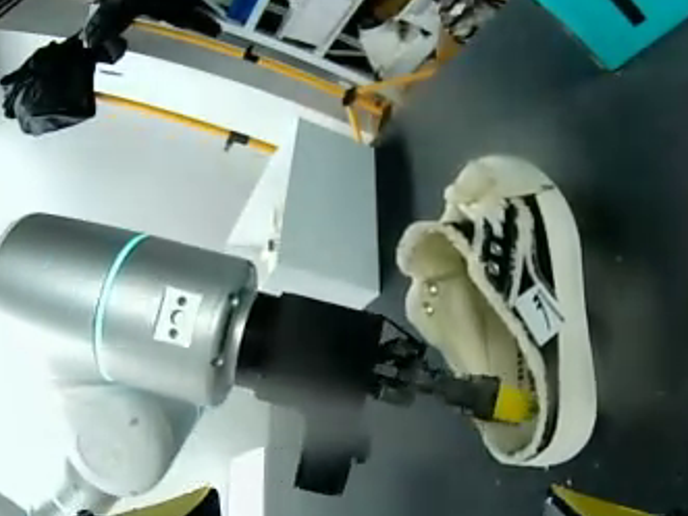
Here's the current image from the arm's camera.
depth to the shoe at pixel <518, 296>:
26.4cm
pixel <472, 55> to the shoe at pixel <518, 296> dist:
41.2cm
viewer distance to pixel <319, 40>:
229.7cm
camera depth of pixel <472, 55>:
53.6cm
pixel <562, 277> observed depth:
27.9cm
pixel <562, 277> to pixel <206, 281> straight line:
23.1cm
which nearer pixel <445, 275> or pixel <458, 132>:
Pixel <445, 275>
